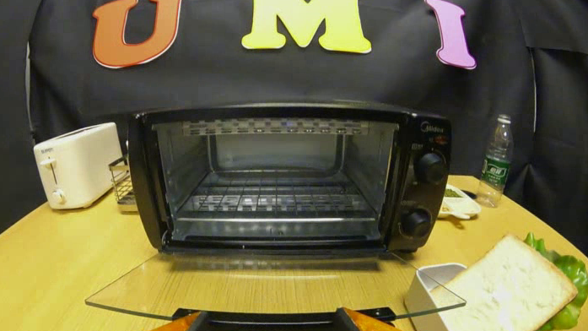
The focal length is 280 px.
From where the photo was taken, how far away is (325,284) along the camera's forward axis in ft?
0.814

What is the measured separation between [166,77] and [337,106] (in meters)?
0.526

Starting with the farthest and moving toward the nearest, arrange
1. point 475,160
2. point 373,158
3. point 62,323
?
point 475,160
point 373,158
point 62,323

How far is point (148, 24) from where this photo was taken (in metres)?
0.545

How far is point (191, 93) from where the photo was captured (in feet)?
1.939

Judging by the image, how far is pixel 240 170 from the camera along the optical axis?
0.439m

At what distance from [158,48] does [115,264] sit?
584 millimetres

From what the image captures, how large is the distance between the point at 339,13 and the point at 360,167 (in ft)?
1.716

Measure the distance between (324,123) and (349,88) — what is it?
0.437 m

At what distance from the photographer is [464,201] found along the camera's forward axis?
0.417 metres

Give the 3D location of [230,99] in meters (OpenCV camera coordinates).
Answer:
(-0.144, -0.180, 0.602)

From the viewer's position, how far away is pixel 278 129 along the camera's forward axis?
9.32 inches

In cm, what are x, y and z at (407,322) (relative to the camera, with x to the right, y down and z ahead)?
(10.8, 15.6, 18.9)

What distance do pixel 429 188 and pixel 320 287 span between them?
0.521 feet

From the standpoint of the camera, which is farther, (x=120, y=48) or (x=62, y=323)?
(x=120, y=48)

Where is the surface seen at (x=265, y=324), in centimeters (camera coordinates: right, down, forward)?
(-1.5, 9.8, 12.2)

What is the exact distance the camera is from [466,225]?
1.184 feet

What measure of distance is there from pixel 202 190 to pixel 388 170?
0.240m

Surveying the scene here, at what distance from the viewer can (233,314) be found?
0.421 feet

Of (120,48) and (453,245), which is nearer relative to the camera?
(453,245)

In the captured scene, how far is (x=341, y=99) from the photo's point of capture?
0.628 metres

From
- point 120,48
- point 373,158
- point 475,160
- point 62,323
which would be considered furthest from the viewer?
point 475,160

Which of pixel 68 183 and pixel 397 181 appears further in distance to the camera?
pixel 68 183
